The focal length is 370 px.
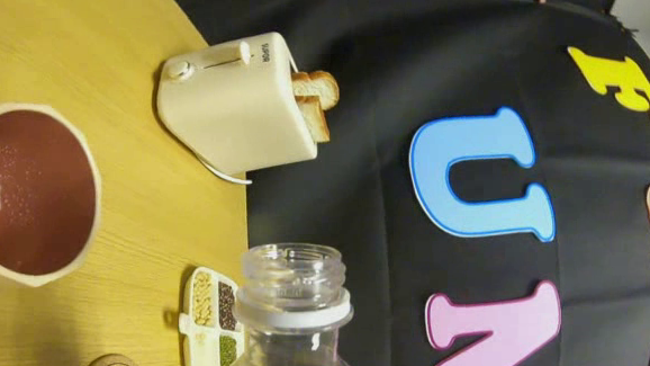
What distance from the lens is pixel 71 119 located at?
10.56 inches

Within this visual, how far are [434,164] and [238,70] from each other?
18.73 inches

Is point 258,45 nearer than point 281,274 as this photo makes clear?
No

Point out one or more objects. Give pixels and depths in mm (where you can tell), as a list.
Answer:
- cream toaster [241, 104]: 380 mm
- white cup [21, 194]

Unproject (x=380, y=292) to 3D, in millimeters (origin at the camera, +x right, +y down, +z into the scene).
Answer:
(104, 224, 640)

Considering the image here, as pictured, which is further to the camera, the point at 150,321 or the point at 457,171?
the point at 457,171

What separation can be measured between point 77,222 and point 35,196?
40mm

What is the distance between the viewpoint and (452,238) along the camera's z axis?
2.196 ft

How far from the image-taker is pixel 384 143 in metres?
0.75

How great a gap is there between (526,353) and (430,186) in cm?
42.6

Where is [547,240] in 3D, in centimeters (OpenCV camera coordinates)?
(45.9, 10.3, 65.6)

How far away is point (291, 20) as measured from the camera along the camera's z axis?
0.91m

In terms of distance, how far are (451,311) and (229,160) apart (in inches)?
19.23

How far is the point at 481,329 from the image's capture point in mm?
598

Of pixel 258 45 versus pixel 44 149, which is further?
pixel 258 45

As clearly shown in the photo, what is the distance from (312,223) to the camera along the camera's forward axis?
0.70 metres

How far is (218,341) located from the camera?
0.35 m

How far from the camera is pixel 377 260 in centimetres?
66.3
